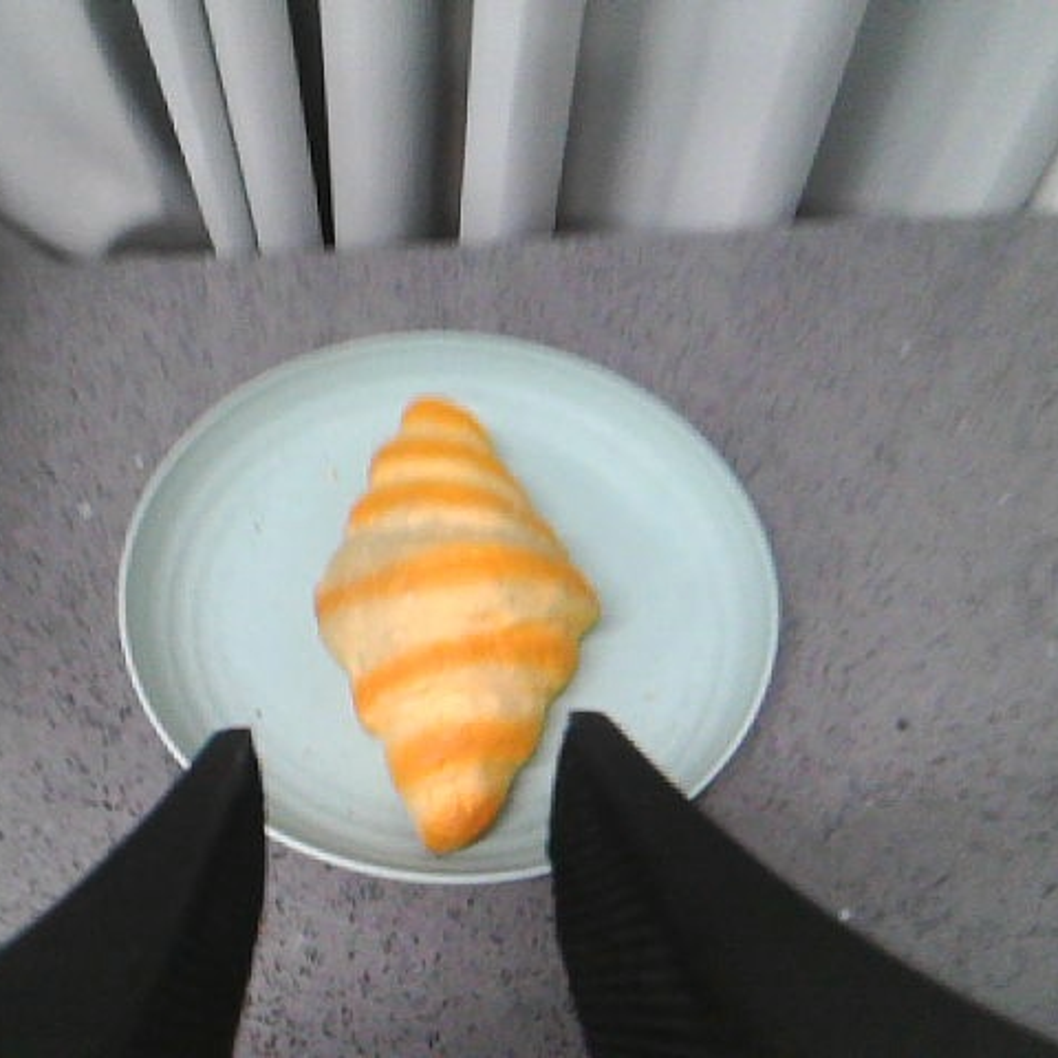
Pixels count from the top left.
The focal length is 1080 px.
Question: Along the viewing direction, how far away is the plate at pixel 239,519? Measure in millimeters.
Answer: Maybe 373 millimeters.

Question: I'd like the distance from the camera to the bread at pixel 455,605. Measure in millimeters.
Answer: The camera is 302 millimeters from the bread at pixel 455,605.

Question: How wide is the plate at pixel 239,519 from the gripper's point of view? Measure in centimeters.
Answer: Close to 20.0 centimeters.

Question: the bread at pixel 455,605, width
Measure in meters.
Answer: Best guess: 0.072 meters.

